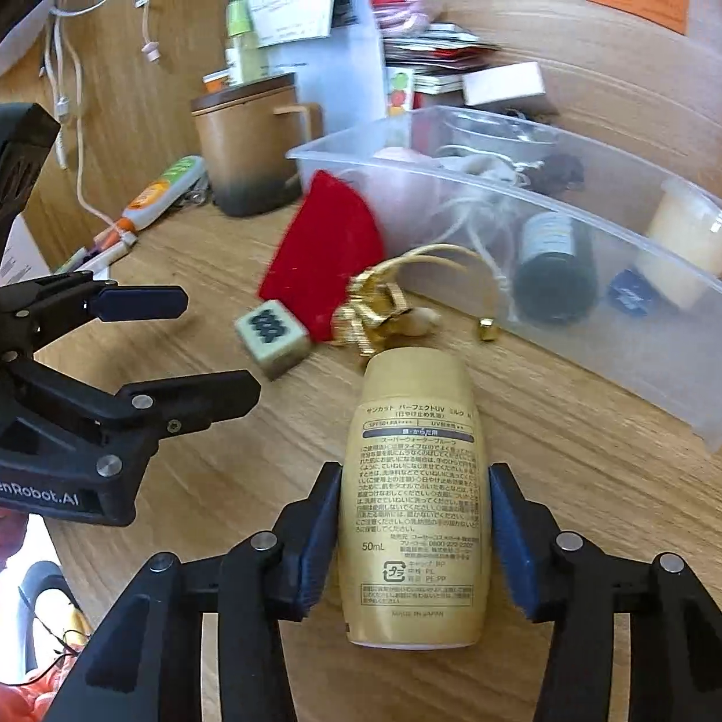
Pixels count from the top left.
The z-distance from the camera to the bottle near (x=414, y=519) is 9 centimeters.
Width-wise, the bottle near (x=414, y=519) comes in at 4 centimeters.
